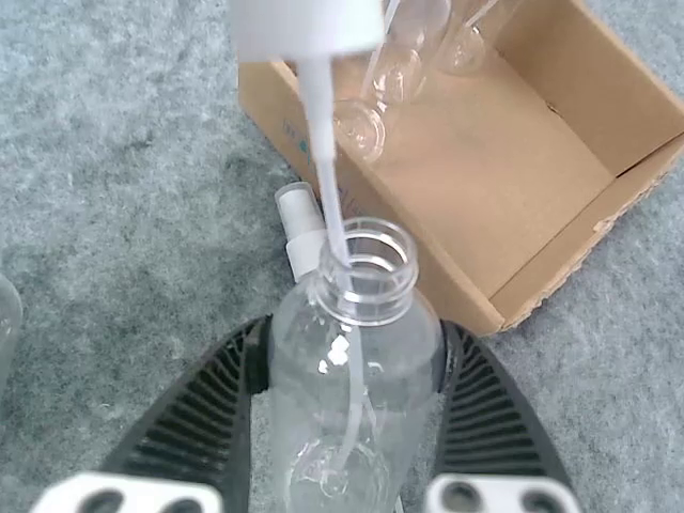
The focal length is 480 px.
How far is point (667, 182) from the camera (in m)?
0.294
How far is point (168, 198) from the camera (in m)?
0.224
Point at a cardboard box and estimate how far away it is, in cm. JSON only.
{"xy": [514, 165], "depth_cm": 26.9}
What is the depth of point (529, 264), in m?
0.243
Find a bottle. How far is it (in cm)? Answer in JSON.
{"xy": [367, 305], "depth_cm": 11.0}
